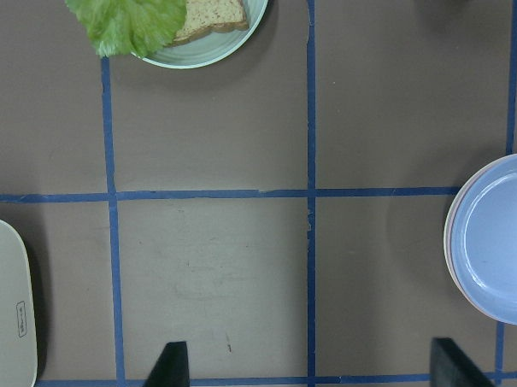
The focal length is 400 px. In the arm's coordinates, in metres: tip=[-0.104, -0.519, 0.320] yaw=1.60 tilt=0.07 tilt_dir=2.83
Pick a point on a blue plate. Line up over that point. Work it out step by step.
Blue plate: at (498, 232)
Going straight down, the gripper lands at: (282, 240)
Error right in the picture ≈ 0.263 m
Error up in the picture ≈ 0.004 m
Picture right, in the arm's axes = (cos(yaw), sin(yaw)) = (cos(1.60), sin(1.60)) = (-0.029, 1.000)
Picture up, in the arm's axes = (-sin(yaw), cos(yaw)) = (-1.000, -0.029)
Move = error right × picture right + error up × picture up = 0.263 × (-0.029, 1.000) + 0.004 × (-1.000, -0.029) = (-0.012, 0.263) m
Goal = tip + move = (-0.104, -0.519) + (-0.012, 0.263) = (-0.116, -0.256) m
Length of the move = √((-0.012)² + 0.263²) = 0.263 m
Lined up to begin with (within 0.02 m)? 0.263 ≥ 0.02, so no
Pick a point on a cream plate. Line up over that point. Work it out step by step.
Cream plate: at (203, 51)
Going straight down, the gripper lands at: (282, 240)
Error right in the picture ≈ -0.088 m
Error up in the picture ≈ 0.223 m
Picture right, in the arm's axes = (cos(yaw), sin(yaw)) = (cos(1.60), sin(1.60)) = (-0.029, 1.000)
Picture up, in the arm's axes = (-sin(yaw), cos(yaw)) = (-1.000, -0.029)
Move = error right × picture right + error up × picture up = -0.088 × (-0.029, 1.000) + 0.223 × (-1.000, -0.029) = (-0.220, -0.094) m
Goal = tip + move = (-0.104, -0.519) + (-0.220, -0.094) = (-0.324, -0.613) m
Length of the move = √((-0.220)² + (-0.094)²) = 0.239 m
Lined up to begin with (within 0.02 m)? 0.239 ≥ 0.02, so no
